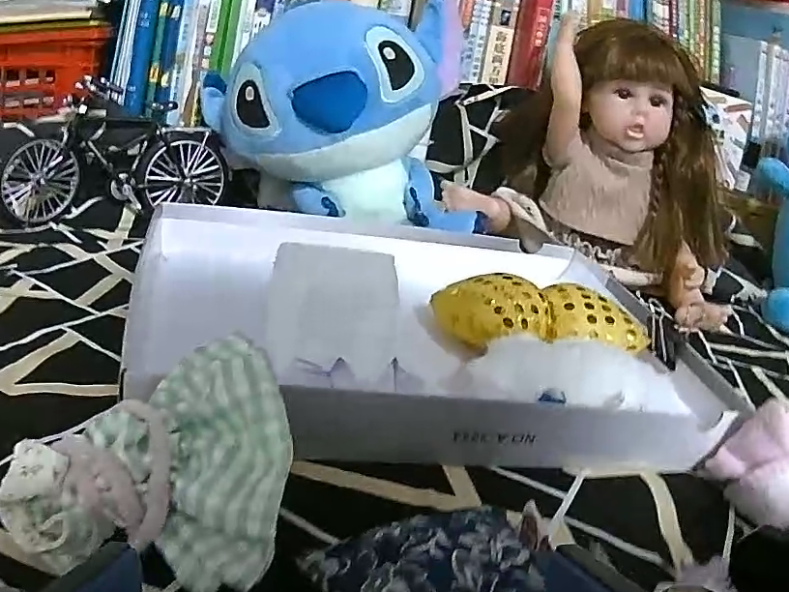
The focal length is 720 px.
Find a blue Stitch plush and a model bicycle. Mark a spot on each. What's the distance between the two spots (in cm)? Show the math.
Blue Stitch plush: at (328, 103), depth ≈ 42.7 cm
Model bicycle: at (150, 163), depth ≈ 50.2 cm
Gap in the image plane ≈ 13.4 cm
Depth gap = 50.2 − 42.7 = 7.5 cm
Straight-line distance = √(gap in the image plane² + depth gap²) = √(13.4² + 7.5²) = 15.4 cm
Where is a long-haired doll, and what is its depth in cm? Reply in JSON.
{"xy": [606, 155], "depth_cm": 52.6}
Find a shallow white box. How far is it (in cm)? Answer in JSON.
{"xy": [204, 268], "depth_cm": 43.2}
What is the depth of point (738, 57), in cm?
62.5
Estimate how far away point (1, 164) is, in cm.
44.3
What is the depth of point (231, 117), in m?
0.464
